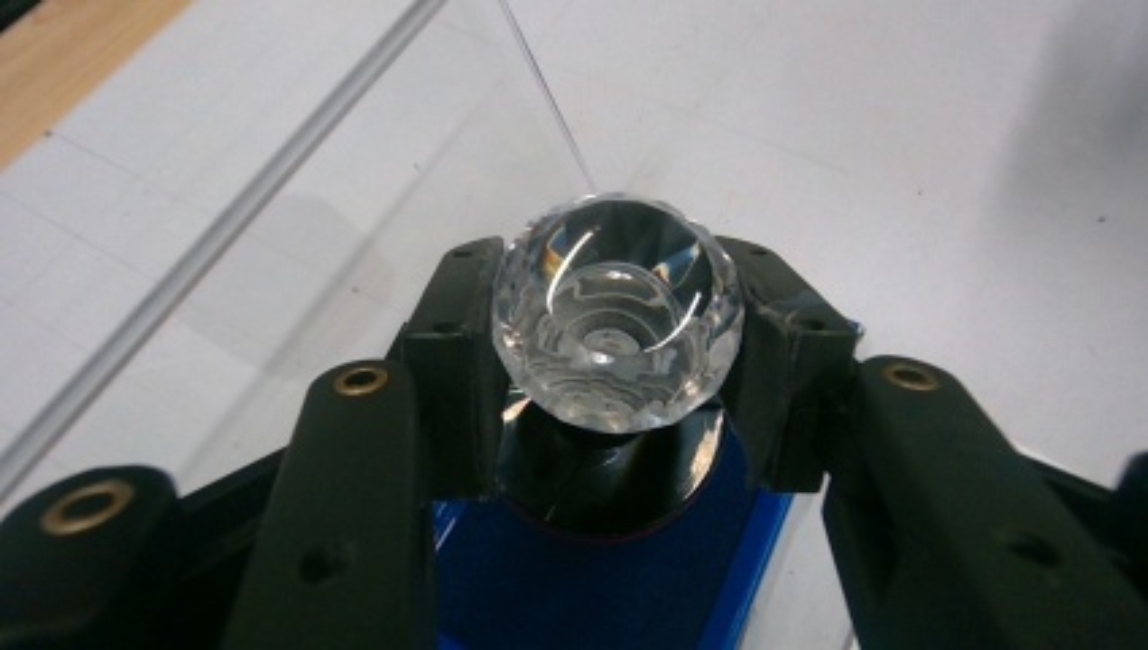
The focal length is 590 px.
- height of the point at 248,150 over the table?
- 0 mm
